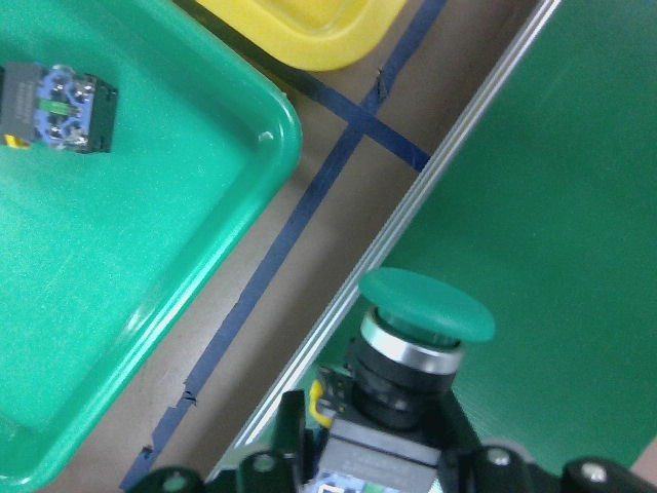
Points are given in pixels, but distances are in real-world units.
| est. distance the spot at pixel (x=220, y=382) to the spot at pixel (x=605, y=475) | 20.7 cm |
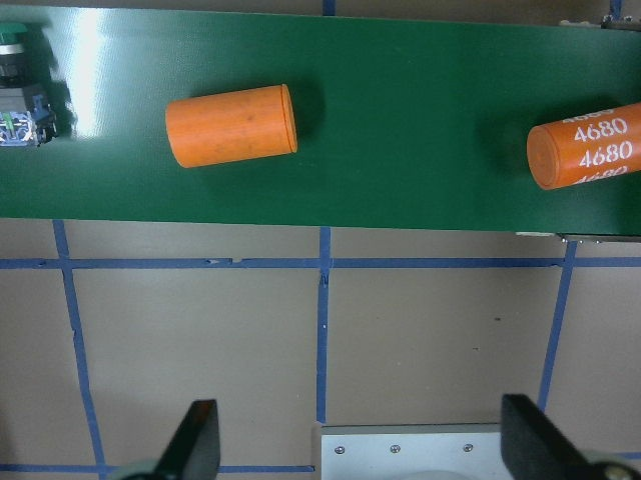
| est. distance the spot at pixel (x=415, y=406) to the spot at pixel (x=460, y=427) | 5.7 cm |
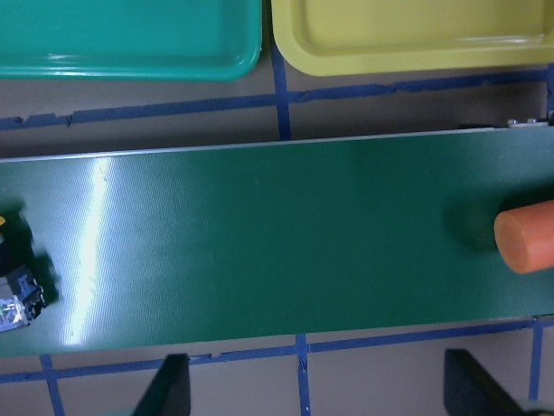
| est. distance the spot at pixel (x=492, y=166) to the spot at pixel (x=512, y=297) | 10.6 cm |
